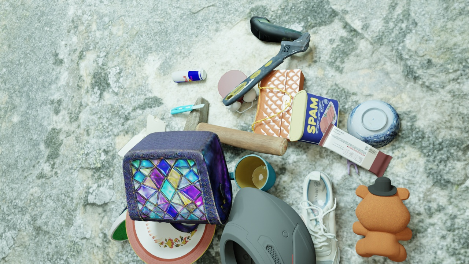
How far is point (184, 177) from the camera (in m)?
0.660
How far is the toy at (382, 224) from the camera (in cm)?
68.4
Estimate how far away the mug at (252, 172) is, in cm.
79.0
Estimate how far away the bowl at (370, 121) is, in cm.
75.1
